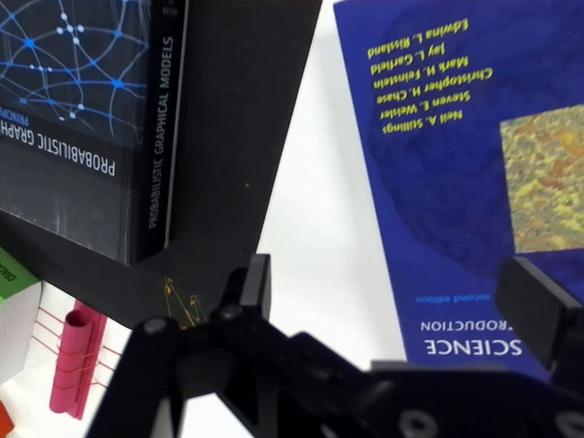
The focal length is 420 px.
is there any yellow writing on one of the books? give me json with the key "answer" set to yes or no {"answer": "yes"}
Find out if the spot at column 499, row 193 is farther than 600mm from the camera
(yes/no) No
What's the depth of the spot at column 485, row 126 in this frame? The camera is 216mm from the spot at column 485, row 126.
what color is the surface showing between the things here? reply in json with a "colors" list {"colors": ["white", "black"]}
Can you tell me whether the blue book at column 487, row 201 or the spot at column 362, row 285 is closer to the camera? It looks like the blue book at column 487, row 201 is nearer.
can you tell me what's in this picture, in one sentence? a dark book about probabilistic graphical models and a blue book with yellow author names lie on a black and white surface, with a pinkish-red tube-like object at the lower left and black gripper parts along the bottom.
